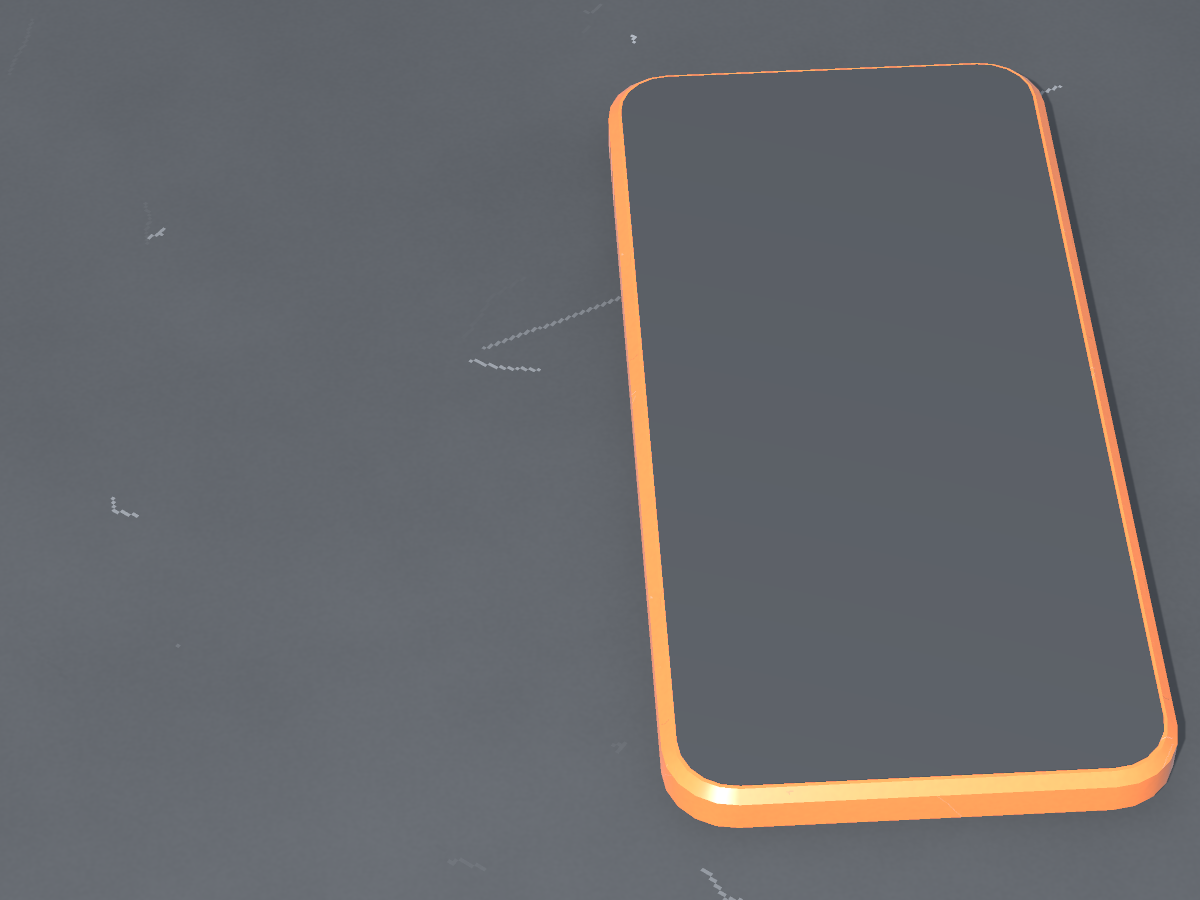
| point (382, 290) depth value (centimetres) | 50.3 |
| the phone at (875, 455) depth value (centimetres) | 47.0 |
| point (765, 328) to the phone at (875, 455) straight line (centimetres) | 2.9 |
| foreground pick, point (171, 620) vs point (858, 62) | point (171, 620) |
| point (768, 225) depth (from camera) (centimetres) | 50.1 |
| 3D dist point (171, 620) to point (382, 290) (centimetres) | 6.9 |
| point (69, 546) depth from viewpoint (centimetres) | 47.0 |
| point (765, 328) depth estimate (centimetres) | 48.6 |
